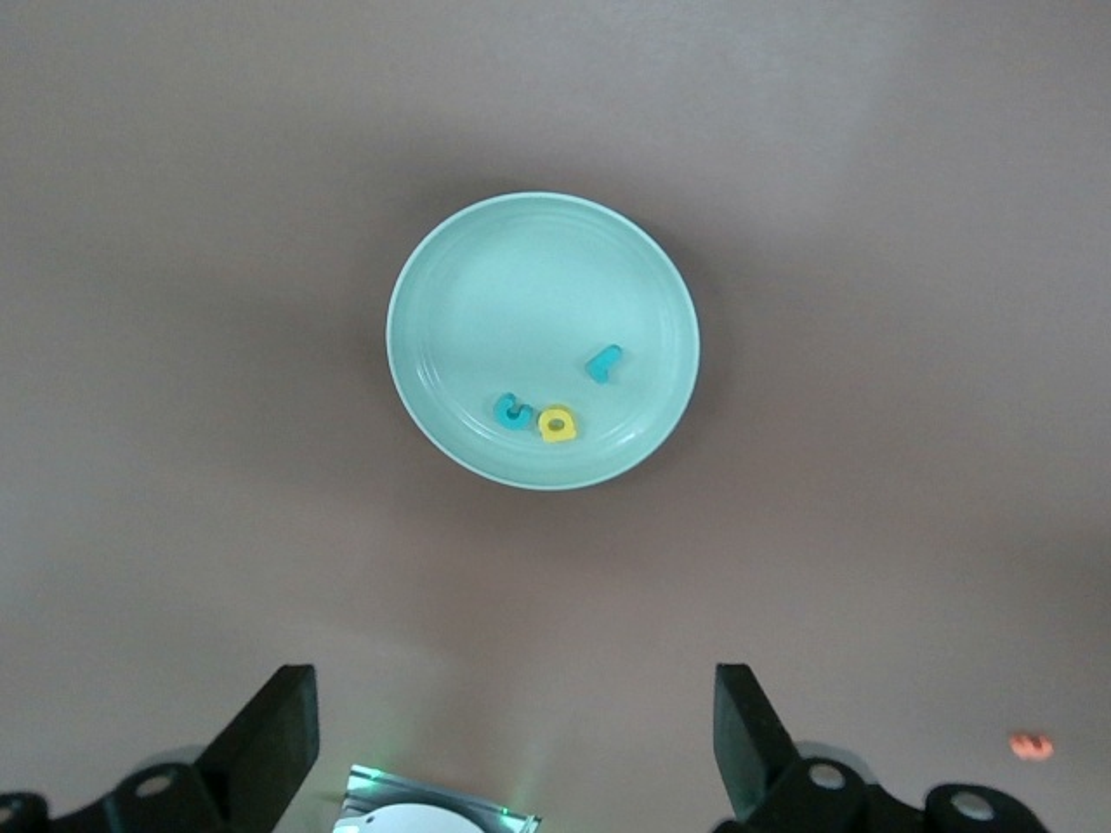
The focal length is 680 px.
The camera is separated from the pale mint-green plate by 42.6 cm.
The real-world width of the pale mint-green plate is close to 19.4 cm.
